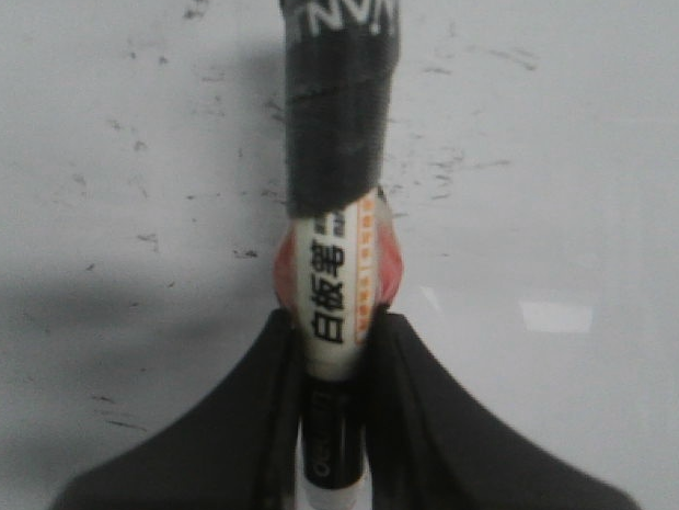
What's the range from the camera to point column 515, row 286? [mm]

Close to 169 millimeters.

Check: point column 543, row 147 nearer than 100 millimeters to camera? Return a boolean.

false

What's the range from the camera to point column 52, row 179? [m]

It's 0.158 meters away.

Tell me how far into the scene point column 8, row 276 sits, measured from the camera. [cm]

17.7 centimeters.

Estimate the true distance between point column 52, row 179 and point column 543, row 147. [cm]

Roughly 14.0 centimeters in a straight line.

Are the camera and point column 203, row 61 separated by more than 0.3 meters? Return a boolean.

false

